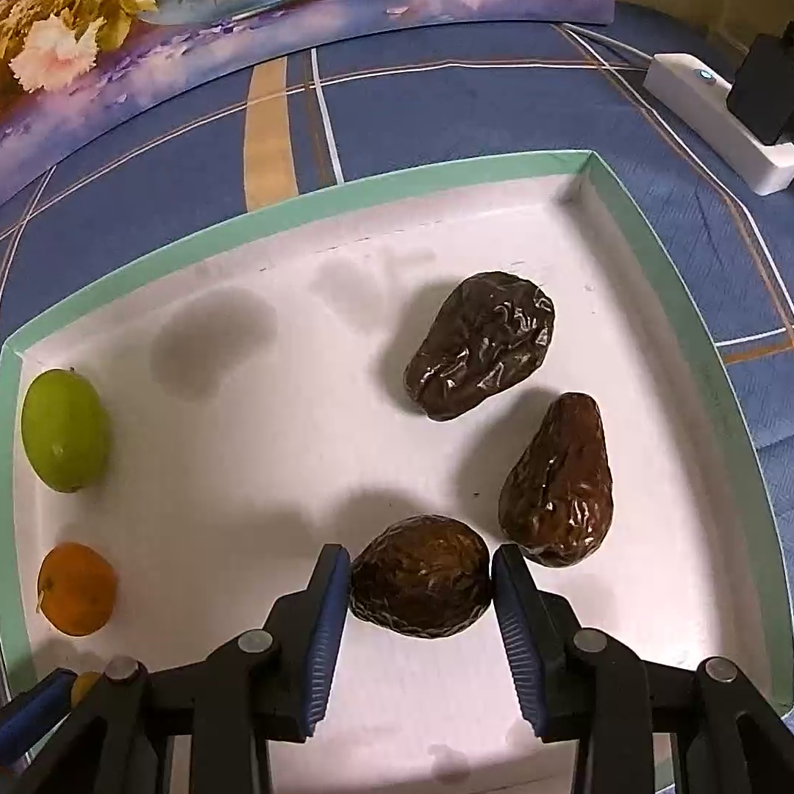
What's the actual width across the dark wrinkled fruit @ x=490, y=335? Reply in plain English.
Somewhere near 34 millimetres.

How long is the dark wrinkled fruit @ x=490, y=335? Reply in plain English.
I'd guess 52 millimetres.

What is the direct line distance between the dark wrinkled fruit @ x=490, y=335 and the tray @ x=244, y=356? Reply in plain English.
The distance is about 96 millimetres.

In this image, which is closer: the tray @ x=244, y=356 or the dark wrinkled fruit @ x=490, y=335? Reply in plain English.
The dark wrinkled fruit, I think.

